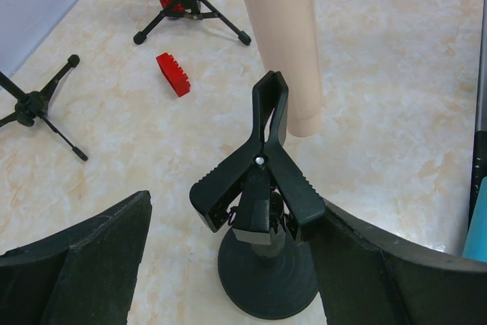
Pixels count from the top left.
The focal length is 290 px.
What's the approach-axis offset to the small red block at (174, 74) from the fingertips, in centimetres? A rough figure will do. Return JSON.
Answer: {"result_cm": 28}
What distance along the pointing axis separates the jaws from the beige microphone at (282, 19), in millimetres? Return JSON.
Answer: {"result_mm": 58}
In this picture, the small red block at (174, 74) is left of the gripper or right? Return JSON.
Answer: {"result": "left"}
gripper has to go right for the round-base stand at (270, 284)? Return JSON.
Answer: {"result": true}
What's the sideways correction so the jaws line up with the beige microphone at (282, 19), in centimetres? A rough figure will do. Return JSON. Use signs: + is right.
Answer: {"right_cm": 3}
